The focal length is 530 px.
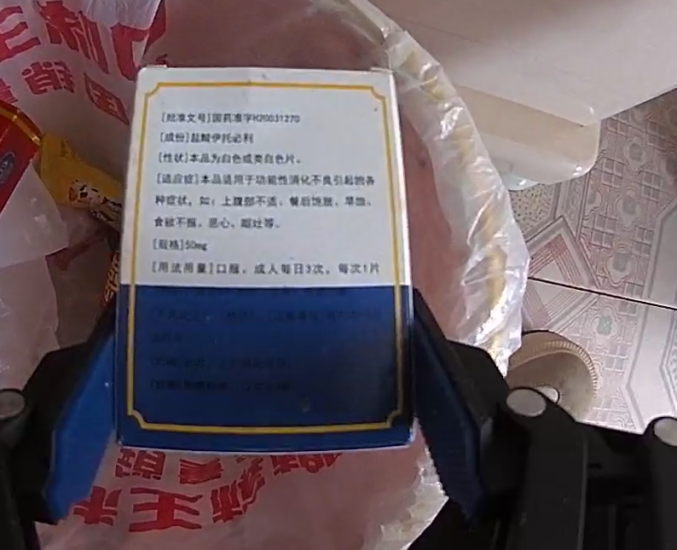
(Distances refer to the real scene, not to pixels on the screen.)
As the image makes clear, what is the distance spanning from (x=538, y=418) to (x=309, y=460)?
0.530 feet

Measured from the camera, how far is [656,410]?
441 millimetres

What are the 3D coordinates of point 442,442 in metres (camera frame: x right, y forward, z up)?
(0.019, 0.092, -0.031)

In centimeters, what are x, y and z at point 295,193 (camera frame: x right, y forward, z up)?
(-0.9, 10.3, 1.6)

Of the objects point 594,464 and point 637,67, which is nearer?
point 594,464

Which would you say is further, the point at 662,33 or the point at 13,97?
the point at 13,97

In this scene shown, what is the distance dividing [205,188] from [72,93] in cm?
16.0

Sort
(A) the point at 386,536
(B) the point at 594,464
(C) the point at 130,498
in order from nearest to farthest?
1. (B) the point at 594,464
2. (A) the point at 386,536
3. (C) the point at 130,498

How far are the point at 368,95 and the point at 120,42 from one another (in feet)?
0.353

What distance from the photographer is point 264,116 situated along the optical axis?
0.344ft

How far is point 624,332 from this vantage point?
0.429 meters

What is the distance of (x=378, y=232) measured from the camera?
0.347 feet

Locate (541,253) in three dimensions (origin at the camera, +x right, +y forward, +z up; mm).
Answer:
(169, 414, 12)

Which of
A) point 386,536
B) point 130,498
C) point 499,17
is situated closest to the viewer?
point 386,536

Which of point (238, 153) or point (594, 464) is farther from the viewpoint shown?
point (238, 153)

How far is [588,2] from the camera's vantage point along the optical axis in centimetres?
16.0

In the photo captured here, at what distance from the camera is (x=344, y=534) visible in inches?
6.52

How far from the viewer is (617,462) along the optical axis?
75 millimetres

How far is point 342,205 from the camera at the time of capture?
105 millimetres

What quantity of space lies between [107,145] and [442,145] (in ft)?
0.610

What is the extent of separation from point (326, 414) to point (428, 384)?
0.068 ft

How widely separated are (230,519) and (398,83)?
0.615 feet

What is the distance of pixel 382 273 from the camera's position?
0.105 meters
